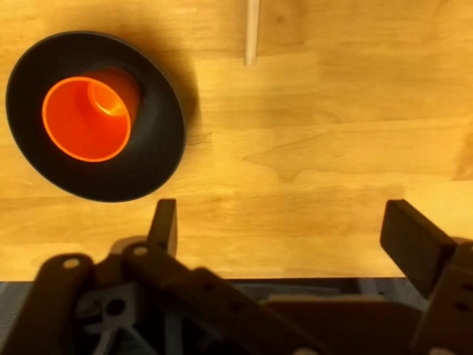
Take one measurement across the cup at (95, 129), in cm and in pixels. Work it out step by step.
Actual span: about 8.2 cm
Endpoints: (85, 72), (101, 161)
Span in pixels = sqrt((101 - 85)^2 + (161 - 72)^2) = 90 px
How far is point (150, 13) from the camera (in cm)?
36.7
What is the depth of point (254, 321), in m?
0.08
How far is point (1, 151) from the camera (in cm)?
46.0
